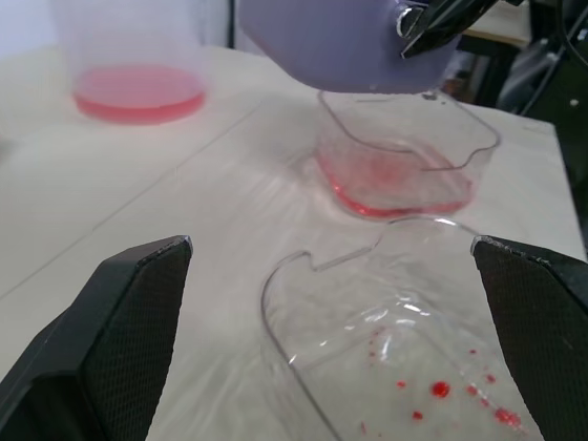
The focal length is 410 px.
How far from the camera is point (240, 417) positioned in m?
0.210

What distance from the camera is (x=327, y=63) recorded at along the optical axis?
0.867 ft

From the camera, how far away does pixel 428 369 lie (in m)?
0.245

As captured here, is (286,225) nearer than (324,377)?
No

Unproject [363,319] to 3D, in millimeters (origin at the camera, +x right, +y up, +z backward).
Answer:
(46, -65, -270)

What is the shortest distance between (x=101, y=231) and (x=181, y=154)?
13.8cm

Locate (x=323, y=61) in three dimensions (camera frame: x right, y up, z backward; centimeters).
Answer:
(1.9, 10.2, -26.4)

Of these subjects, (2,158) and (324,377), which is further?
(2,158)

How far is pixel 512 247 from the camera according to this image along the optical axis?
0.284 ft

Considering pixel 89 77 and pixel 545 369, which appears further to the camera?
pixel 89 77

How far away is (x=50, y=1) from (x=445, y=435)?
0.515 metres

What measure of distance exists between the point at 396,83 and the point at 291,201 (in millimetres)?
146

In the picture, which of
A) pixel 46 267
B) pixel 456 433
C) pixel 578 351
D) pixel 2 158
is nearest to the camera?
pixel 578 351

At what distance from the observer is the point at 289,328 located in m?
0.257

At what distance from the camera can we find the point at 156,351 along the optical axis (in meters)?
0.078

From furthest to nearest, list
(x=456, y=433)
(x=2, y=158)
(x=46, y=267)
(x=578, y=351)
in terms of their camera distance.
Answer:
(x=2, y=158)
(x=46, y=267)
(x=456, y=433)
(x=578, y=351)

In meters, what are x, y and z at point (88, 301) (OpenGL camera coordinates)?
(-0.032, -0.013, -0.065)

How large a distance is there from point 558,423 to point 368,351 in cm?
18.8

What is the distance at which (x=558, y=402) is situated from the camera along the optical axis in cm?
6.9

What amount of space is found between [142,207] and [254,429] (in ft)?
0.722

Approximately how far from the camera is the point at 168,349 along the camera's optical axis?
0.275 feet

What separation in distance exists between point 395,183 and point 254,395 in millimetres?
223

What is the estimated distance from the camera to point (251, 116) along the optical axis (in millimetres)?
527
